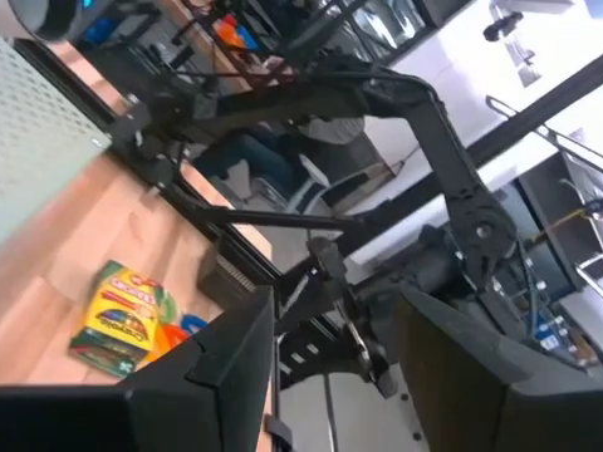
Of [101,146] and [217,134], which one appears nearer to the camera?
[101,146]

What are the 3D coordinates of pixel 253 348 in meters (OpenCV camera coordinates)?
(-0.009, 0.023, 0.076)

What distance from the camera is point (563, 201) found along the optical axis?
487.4cm

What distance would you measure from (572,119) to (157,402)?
15.232 feet

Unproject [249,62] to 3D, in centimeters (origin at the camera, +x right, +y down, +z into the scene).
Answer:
(-27.2, -85.4, 212.2)

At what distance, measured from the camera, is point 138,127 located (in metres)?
0.670

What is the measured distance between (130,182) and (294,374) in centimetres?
55.1

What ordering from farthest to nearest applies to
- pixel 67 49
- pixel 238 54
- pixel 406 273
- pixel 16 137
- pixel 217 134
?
pixel 238 54 > pixel 67 49 > pixel 217 134 > pixel 406 273 > pixel 16 137

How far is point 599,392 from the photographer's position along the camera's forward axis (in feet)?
0.141

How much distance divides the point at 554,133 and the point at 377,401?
2.804 metres

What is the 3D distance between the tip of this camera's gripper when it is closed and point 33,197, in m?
0.262

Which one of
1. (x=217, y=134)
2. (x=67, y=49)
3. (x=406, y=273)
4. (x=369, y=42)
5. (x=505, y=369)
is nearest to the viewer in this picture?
(x=505, y=369)

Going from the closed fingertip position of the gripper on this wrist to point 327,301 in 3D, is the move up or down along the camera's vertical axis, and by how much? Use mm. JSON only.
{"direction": "down", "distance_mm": 56}

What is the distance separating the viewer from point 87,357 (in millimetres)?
397

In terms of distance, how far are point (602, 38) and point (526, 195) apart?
220.7 cm

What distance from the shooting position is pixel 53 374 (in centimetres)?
36.0

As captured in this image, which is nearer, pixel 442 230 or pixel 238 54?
pixel 442 230

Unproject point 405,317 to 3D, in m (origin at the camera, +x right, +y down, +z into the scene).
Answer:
(0.025, 0.022, 0.097)

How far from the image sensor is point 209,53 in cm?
184.1

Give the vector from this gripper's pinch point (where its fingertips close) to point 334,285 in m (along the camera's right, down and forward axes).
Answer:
(0.023, 0.039, 0.294)

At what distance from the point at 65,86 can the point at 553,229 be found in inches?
217.33

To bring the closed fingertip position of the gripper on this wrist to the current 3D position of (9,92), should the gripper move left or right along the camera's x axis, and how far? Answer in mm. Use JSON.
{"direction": "left", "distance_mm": 242}

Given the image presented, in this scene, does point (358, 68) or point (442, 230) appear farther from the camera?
point (358, 68)

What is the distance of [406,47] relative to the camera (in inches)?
186.02

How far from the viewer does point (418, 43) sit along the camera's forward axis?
4.660 m

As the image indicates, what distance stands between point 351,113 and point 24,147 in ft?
1.215

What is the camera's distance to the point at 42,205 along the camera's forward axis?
283mm
